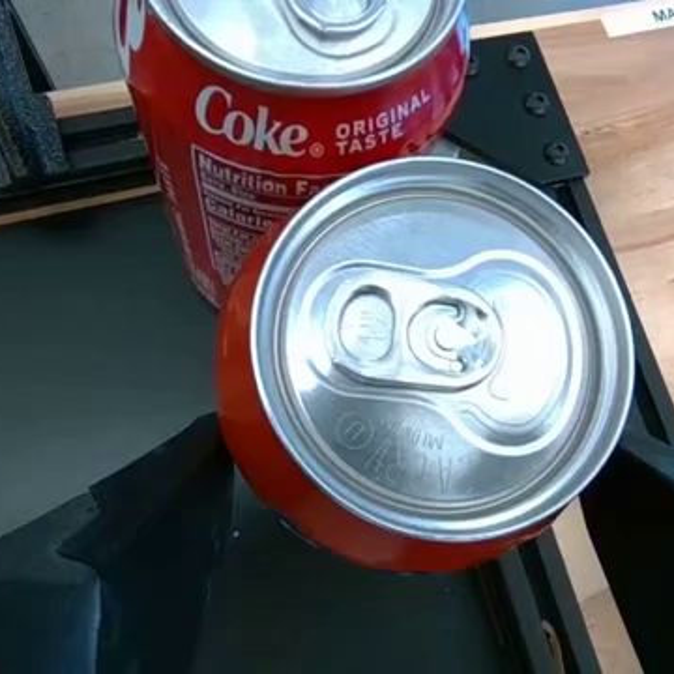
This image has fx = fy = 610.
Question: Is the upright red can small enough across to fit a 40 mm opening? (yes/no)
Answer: No.

